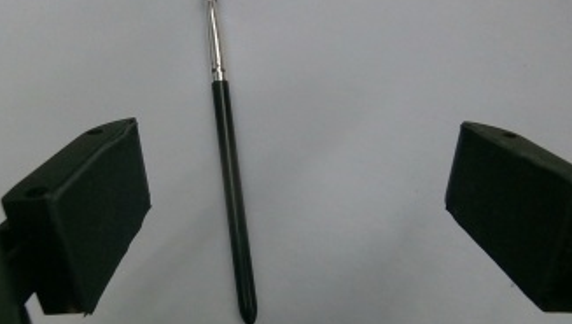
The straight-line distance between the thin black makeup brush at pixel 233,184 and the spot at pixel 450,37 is 129mm.
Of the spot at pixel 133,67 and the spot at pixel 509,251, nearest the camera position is the spot at pixel 509,251.
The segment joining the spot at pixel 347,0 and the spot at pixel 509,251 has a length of 147mm.
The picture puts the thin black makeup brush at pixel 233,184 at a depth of 160mm.
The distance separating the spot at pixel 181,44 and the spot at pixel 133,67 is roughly 24mm.
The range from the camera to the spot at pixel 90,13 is 174mm.
